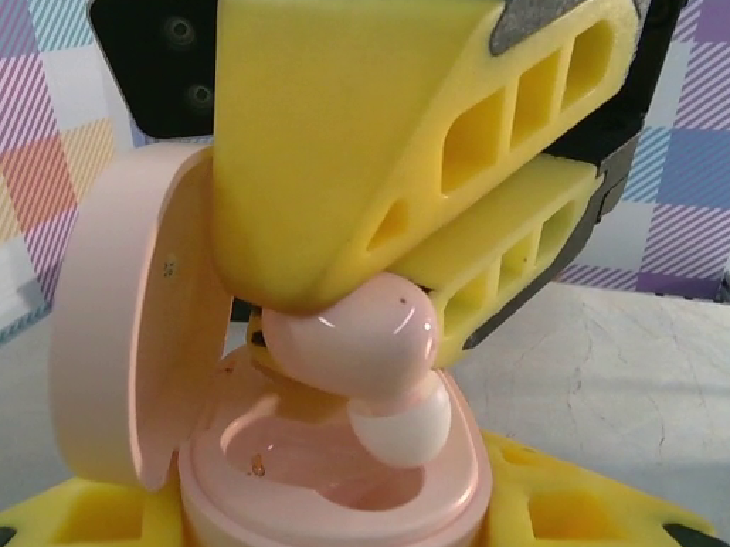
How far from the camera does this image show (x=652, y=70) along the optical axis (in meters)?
0.102

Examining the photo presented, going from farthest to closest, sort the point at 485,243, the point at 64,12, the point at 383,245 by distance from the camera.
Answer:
1. the point at 64,12
2. the point at 485,243
3. the point at 383,245

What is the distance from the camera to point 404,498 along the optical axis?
64 millimetres

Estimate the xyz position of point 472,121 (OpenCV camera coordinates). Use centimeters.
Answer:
(1.2, -1.8, 6.4)

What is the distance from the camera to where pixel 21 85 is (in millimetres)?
557

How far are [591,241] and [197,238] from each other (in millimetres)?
698

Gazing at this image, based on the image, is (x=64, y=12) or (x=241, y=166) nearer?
(x=241, y=166)

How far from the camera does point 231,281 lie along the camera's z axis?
0.207ft

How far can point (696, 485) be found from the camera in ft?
1.288

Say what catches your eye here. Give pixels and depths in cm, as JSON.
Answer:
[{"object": "pink earbud", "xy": [347, 340], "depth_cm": 6.0}, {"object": "open charging case", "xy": [313, 499], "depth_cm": 5.8}]

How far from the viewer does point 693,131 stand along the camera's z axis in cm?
61.5

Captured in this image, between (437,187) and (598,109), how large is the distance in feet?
0.211

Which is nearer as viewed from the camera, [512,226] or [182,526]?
[182,526]

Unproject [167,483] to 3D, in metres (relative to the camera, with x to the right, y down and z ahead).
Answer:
(-0.024, 0.026, 0.067)

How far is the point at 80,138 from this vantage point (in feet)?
2.117

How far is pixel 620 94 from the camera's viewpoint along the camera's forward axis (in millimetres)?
106

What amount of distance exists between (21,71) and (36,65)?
0.79 inches

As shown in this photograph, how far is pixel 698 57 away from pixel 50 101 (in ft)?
2.284
